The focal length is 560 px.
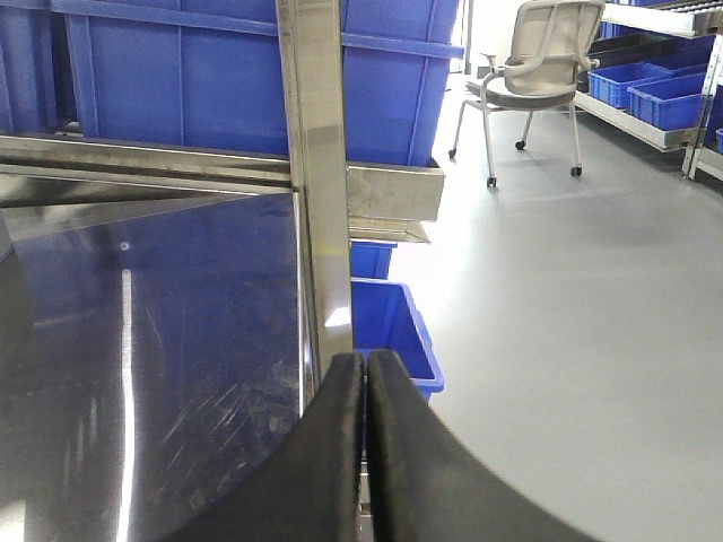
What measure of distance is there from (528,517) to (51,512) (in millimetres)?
281

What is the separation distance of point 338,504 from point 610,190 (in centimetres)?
303.9

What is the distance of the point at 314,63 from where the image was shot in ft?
1.935

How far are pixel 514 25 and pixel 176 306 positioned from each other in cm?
259.4

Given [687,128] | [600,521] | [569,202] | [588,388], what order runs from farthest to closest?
[687,128], [569,202], [588,388], [600,521]

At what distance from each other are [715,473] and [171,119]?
52.24 inches

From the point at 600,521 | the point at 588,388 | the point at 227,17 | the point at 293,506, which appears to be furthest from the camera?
the point at 588,388

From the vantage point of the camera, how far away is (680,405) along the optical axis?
56.61 inches

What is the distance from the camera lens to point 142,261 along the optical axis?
1.646 feet

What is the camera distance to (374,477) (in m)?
0.099

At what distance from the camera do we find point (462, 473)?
0.239ft

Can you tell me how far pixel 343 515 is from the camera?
63mm

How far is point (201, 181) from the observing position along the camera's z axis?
2.221 ft

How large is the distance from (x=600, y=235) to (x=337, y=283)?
6.371 feet

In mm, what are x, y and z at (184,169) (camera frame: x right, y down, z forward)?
(-210, -103, 681)

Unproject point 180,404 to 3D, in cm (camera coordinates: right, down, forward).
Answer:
(-10.6, 9.0, 33.6)

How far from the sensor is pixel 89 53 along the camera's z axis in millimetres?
665

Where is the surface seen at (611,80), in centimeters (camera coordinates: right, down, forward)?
(152.8, -104.9, 338.9)

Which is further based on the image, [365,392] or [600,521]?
[600,521]

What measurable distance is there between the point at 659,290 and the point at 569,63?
1328mm

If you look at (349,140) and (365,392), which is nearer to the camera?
(365,392)

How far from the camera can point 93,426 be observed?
0.321m
